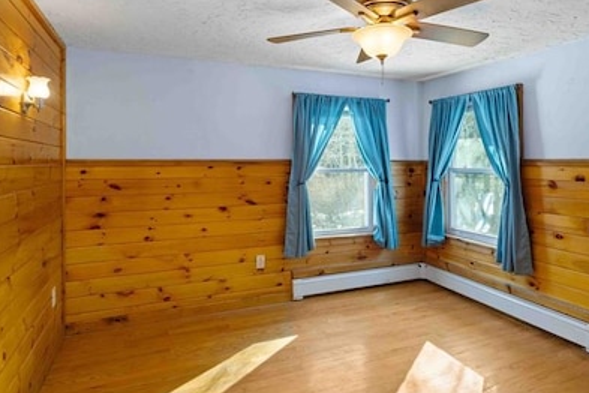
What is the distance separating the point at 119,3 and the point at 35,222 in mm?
1364

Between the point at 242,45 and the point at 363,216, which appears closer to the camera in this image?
the point at 242,45

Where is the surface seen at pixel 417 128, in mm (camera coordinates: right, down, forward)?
(1403, -779, 4706)

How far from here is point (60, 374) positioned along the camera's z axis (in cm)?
287

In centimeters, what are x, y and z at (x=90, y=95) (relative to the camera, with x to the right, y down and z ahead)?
(-164, -83, 350)

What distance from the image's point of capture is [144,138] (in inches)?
144

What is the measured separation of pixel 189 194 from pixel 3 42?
195cm

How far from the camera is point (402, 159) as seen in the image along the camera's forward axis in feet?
15.3

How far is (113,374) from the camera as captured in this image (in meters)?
2.87

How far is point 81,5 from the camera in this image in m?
2.47

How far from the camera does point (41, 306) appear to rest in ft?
9.03

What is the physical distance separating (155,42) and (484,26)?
2.37 meters

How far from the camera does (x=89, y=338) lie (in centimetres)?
342

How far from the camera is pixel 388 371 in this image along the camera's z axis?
9.25 ft

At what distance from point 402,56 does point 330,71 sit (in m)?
0.84

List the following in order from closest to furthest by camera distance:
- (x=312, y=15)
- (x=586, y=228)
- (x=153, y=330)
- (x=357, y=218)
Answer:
(x=312, y=15) < (x=586, y=228) < (x=153, y=330) < (x=357, y=218)

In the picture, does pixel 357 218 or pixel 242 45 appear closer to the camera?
pixel 242 45

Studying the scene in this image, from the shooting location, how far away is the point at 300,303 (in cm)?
411

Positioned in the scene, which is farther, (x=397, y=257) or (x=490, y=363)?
(x=397, y=257)

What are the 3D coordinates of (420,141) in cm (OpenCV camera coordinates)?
(144, -63, 471)

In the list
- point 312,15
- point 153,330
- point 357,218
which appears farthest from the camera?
point 357,218

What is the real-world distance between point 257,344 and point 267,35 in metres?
2.27

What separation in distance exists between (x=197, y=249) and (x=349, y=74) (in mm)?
2269
